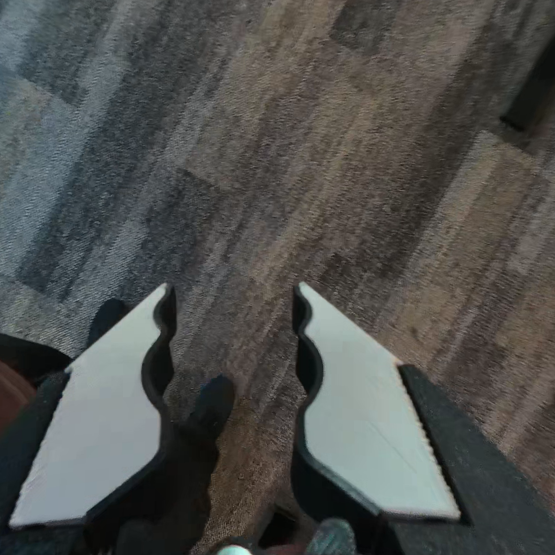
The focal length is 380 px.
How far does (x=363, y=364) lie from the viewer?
0.10 metres

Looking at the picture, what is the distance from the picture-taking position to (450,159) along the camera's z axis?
1182 mm

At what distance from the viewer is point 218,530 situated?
1015mm

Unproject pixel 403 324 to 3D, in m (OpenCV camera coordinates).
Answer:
(0.356, 0.144, 1.129)

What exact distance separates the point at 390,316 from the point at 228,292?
1.549 feet

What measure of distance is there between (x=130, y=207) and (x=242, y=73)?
0.48m

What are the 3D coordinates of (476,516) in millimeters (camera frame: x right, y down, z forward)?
(33, 40, 62)

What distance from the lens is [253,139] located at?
1117 mm

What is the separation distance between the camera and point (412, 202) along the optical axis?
3.806 feet

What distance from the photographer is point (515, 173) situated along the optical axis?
120.1cm

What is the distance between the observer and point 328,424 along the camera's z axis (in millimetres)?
77

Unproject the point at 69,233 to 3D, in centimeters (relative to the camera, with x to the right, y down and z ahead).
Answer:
(-58.9, -12.0, 103.1)

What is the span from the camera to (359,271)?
44.34 inches

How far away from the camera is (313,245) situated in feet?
3.66

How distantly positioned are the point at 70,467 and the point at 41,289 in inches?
44.85
